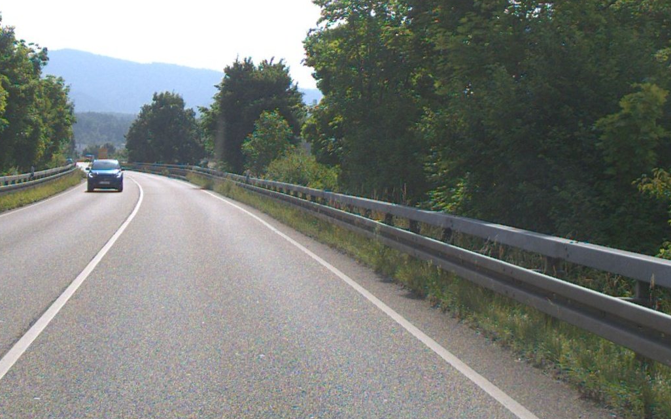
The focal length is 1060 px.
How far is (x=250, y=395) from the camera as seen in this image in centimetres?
760

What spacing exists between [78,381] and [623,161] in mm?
7333

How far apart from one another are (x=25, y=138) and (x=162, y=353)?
40.9 meters

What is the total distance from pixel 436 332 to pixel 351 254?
299 inches

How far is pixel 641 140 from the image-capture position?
12.5 meters

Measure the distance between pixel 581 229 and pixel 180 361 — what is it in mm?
6093

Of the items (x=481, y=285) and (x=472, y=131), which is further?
(x=472, y=131)

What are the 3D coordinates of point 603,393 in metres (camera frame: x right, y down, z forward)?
(1.78, 1.17, 7.35)

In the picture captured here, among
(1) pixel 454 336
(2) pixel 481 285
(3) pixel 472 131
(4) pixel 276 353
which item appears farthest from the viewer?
(3) pixel 472 131

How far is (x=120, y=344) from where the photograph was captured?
9490 millimetres

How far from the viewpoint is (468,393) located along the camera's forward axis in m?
7.79

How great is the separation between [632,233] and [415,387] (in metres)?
5.37

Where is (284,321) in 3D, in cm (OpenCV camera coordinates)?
(-53, 111, 1101)

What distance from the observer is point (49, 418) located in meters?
6.75

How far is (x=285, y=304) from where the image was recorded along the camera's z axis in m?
12.3

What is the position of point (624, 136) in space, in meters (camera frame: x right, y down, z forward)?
(3.30, -0.81, 12.50)

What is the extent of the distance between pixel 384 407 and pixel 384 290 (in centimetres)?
671

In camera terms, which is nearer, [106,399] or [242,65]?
[106,399]

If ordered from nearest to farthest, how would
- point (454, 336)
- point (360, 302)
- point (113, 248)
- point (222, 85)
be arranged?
point (454, 336) → point (360, 302) → point (113, 248) → point (222, 85)

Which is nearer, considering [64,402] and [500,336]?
[64,402]

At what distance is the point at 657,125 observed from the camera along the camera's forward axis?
13.5 m

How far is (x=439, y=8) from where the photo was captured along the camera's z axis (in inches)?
803

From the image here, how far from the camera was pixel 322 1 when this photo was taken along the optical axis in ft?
95.2
